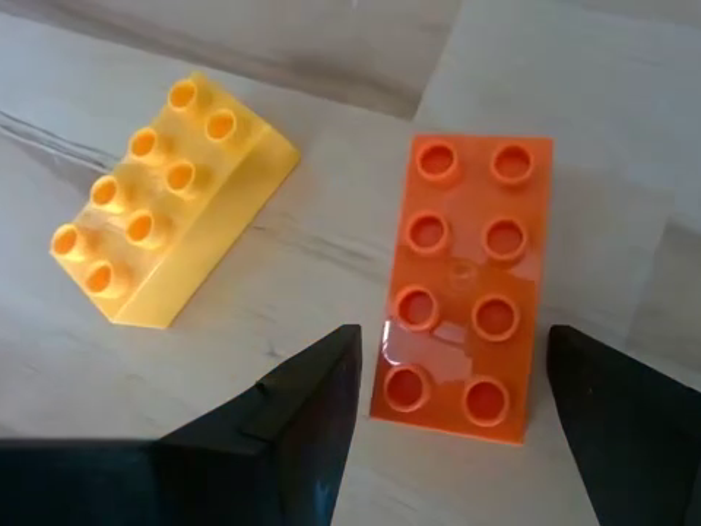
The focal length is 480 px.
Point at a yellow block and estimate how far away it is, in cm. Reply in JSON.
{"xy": [208, 162], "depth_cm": 11.9}
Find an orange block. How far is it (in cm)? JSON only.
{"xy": [462, 323], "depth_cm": 9.3}
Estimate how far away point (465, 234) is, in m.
0.10
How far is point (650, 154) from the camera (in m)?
0.11
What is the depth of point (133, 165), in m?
0.12
